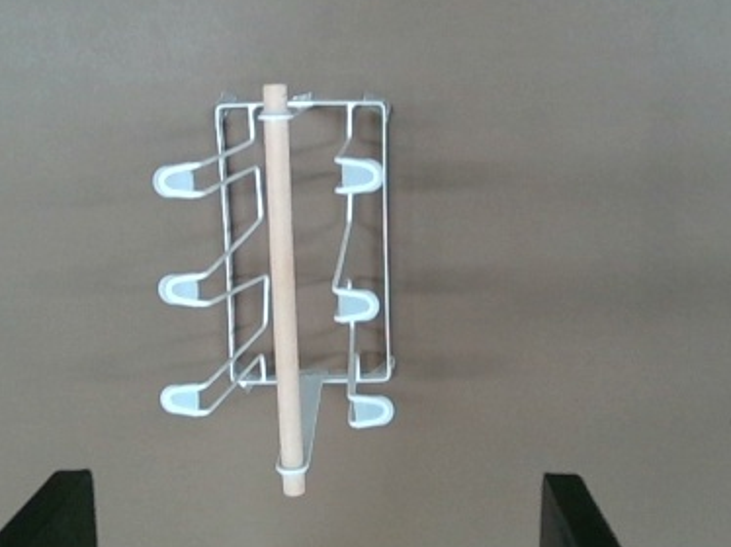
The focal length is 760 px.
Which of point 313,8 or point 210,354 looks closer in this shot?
point 313,8

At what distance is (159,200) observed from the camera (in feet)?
1.992

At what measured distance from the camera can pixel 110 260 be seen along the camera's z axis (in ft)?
2.034

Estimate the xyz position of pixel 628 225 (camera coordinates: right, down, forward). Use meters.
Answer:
(0.211, -0.039, 0.607)

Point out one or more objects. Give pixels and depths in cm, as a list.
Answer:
- holder [286, 286]: 44.0 cm

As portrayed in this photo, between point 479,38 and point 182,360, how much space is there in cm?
35.7

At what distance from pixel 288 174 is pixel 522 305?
0.276 meters

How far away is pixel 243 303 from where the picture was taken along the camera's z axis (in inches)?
24.74

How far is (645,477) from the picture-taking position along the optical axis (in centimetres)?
66.1

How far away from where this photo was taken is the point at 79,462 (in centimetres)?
66.4

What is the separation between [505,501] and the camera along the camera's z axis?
0.668 metres

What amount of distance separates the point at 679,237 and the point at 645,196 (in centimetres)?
4.4

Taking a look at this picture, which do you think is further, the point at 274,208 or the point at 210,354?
the point at 210,354

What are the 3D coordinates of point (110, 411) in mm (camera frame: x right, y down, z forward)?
(-218, 117, 652)

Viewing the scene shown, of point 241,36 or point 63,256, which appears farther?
point 63,256

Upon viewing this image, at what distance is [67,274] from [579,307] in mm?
422

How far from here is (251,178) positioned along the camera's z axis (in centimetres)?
60.1

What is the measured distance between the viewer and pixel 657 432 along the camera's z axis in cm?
65.1
